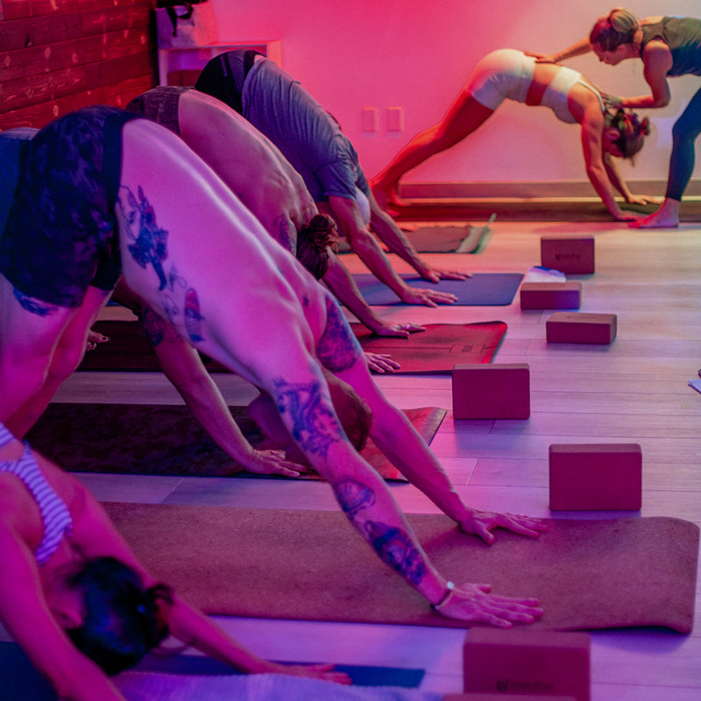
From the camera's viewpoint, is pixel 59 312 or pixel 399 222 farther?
pixel 399 222

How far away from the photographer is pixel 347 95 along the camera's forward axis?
25.3ft

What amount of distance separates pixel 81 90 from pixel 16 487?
5268 millimetres

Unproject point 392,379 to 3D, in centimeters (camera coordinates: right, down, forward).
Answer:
(16, 11, 370)

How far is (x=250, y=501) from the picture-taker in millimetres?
2697

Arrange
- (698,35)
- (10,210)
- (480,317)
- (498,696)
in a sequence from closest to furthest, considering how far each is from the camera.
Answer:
(498,696) → (10,210) → (480,317) → (698,35)

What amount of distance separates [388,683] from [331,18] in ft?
21.7

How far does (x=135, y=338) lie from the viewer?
4.50 metres

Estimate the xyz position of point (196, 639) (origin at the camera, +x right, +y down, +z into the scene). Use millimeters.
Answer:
(-272, 510, 1723)

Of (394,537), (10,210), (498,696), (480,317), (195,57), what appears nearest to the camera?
(498,696)

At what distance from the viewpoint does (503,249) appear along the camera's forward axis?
237 inches

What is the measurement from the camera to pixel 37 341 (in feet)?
7.27

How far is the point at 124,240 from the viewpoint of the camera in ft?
6.70

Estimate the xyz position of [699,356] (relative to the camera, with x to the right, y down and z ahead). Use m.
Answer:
(1.36, 0.02, 3.79)

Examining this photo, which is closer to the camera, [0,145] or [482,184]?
[0,145]

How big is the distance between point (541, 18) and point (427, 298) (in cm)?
355

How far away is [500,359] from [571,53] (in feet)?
11.8

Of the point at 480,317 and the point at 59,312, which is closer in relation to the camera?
the point at 59,312

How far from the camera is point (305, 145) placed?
13.2ft

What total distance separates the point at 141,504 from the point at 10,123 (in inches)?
141

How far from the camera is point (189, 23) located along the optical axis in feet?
24.1

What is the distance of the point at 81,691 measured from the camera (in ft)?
4.85

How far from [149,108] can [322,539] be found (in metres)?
1.41
